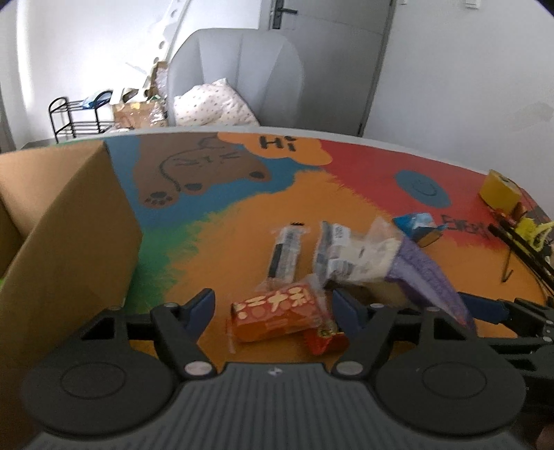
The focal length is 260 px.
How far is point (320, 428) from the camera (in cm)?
4.0
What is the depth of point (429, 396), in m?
0.043
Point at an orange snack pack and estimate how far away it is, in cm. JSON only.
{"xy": [277, 313], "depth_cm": 14.7}
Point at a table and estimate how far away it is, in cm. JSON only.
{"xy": [225, 242], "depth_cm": 21.6}
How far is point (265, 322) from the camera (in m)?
0.144
